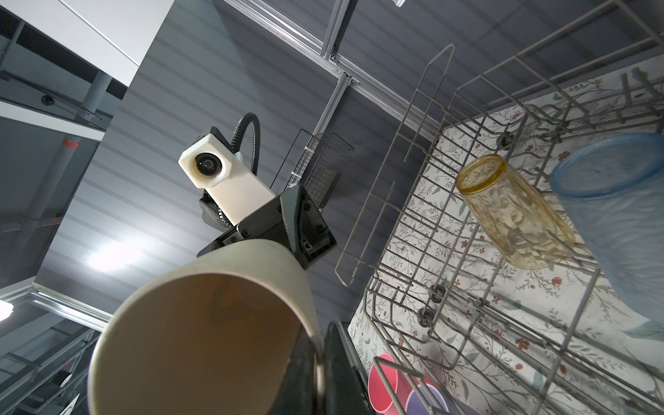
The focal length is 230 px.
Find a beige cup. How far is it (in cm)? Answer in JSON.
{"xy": [192, 352], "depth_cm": 11.9}
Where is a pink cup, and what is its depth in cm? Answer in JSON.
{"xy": [377, 395], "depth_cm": 40.3}
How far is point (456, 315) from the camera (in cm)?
43.3
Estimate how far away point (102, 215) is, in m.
0.699
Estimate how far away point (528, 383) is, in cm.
29.8
